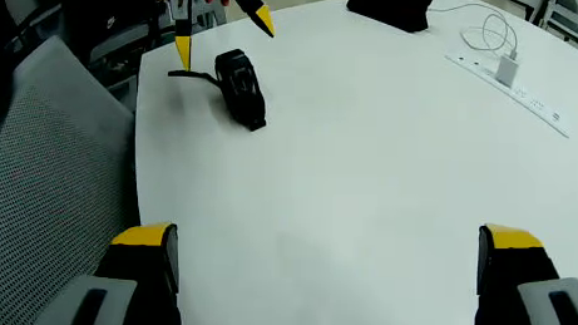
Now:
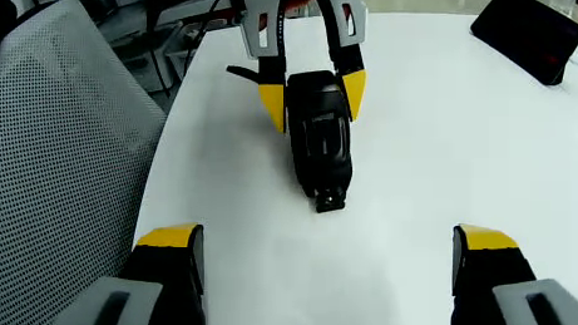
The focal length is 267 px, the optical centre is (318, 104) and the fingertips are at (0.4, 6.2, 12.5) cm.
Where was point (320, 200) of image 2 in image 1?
[250, 122]
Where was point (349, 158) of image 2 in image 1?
[260, 91]
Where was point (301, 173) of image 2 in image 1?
[234, 109]
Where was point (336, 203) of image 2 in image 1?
[260, 122]
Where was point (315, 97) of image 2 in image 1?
[232, 61]
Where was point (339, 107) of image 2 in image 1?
[247, 64]
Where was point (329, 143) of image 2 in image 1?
[246, 82]
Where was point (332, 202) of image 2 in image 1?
[258, 122]
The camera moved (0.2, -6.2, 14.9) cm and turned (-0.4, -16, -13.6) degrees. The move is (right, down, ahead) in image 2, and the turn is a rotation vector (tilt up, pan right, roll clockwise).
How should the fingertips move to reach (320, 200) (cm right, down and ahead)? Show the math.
In image 1: (250, 122)
Lens distortion: small
Without the rotation = (250, 122) rotated by (0.4, 16, 13.6) degrees = (323, 112)
Disparity in y = 112 - 200 = -88 px
Pixels from centre = 112 - 104 = 8 px
Depth = (focal length * move down - pixels from centre * move ahead) / disparity = (267 * (-6.2) - 8 * 14.9) / (-88) = (-1655.4 - 119.2) / (-88) = -1774.6 / (-88) = 20.2 cm
Right of the camera ≈ 0.2 cm
Down from the camera ≈ 7.6 cm
Offset = (right, down, depth) - fingertips = (0.2, 7.6, 20.2) - (0.4, 6.2, 12.5) = (-0.2, 1.4, 7.7) cm
Between the fingers? no
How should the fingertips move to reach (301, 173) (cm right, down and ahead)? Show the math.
In image 1: (234, 109)
Lens distortion: small
Without the rotation = (234, 109) rotated by (0.4, 16, 13.6) degrees = (312, 97)
Disparity in y = 97 - 173 = -76 px
Pixels from centre = 97 - 104 = -7 px
Depth = (focal length * move down - pixels from centre * move ahead) / disparity = (267 * (-6.2) - (-7) * 14.9) / (-76) = (-1655.4 - (-104.3)) / (-76) = -1551.1 / (-76) = 20.4 cm
Right of the camera ≈ -1.3 cm
Down from the camera ≈ 5.5 cm
Offset = (right, down, depth) - fingertips = (-1.3, 5.5, 20.4) - (0.4, 6.2, 12.5) = (-1.7, -0.7, 7.9) cm
Between the fingers? no
